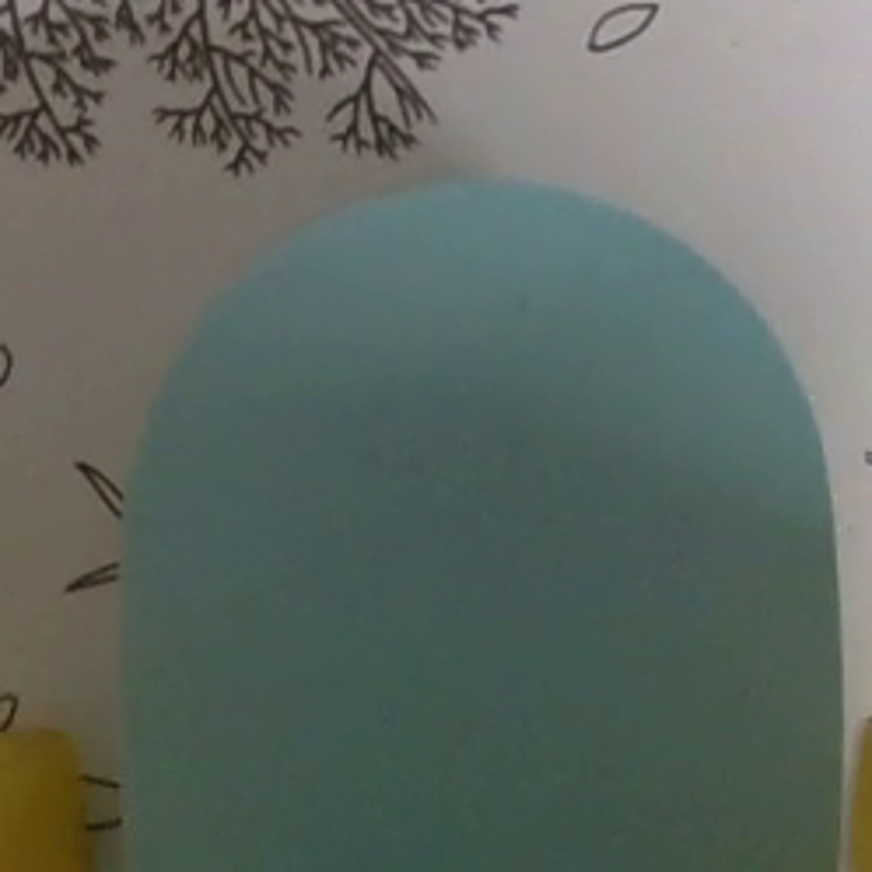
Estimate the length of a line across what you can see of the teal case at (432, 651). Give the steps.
Actual size ≈ 4.0 cm
Opposite edges: (127, 651), (838, 651)
Apparent size = 838 - 127 = 711 px
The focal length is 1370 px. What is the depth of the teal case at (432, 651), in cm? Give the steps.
Distance = focal length × actual size / apparent size = 1370 × 4.0 / 711 = 7.7 cm
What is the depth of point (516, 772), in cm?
7.4
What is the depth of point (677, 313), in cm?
7.8
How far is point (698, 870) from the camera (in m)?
0.075
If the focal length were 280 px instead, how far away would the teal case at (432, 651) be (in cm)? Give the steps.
Distance = focal length × actual size / apparent size = 280 × 4.0 / 711 = 1.6 cm
